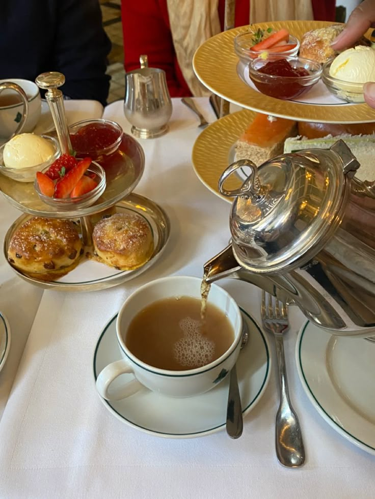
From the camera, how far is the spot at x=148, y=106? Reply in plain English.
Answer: The depth of the spot at x=148, y=106 is 92.0 cm.
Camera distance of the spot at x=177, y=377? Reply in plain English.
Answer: The picture puts the spot at x=177, y=377 at a depth of 52.7 cm.
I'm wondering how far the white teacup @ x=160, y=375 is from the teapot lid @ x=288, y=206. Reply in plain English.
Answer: The estimated distance from the white teacup @ x=160, y=375 to the teapot lid @ x=288, y=206 is 16.6 cm.
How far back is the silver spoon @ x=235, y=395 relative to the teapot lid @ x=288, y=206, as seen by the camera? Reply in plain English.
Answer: The silver spoon @ x=235, y=395 is more remote from the camera than the teapot lid @ x=288, y=206 by 8.1 cm.
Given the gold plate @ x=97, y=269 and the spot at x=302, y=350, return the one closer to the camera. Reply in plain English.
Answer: The gold plate @ x=97, y=269 and the spot at x=302, y=350 differ in depth, and the closer of them is the spot at x=302, y=350.
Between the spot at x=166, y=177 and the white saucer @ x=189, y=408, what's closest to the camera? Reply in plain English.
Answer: Between the white saucer @ x=189, y=408 and the spot at x=166, y=177, the nearer to the camera turns out to be the white saucer @ x=189, y=408.
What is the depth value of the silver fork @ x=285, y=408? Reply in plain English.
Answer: The camera sees the silver fork @ x=285, y=408 at a depth of 56.6 cm.
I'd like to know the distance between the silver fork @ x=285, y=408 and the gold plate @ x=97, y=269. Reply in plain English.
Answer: Between the silver fork @ x=285, y=408 and the gold plate @ x=97, y=269, the distance is 25.2 cm.
